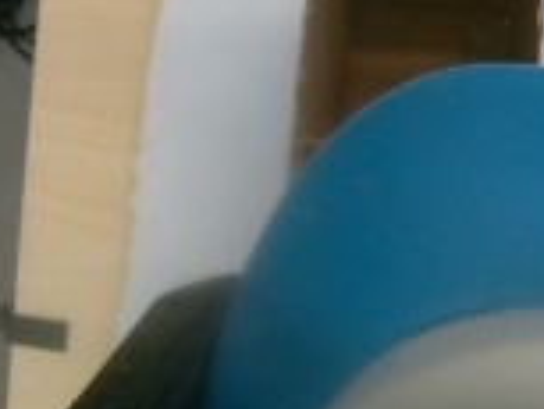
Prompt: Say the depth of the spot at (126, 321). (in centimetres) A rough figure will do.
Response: 54

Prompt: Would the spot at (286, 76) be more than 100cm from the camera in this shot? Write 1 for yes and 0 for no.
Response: 0

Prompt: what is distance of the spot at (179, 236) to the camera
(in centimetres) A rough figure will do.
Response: 53

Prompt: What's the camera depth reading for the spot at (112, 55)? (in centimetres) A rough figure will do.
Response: 55

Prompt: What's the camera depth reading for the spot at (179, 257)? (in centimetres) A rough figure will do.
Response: 53

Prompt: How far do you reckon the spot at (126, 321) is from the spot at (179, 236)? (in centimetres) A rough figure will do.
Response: 7

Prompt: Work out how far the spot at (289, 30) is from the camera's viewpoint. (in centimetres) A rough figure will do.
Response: 51

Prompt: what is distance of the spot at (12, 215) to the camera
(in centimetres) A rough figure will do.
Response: 129

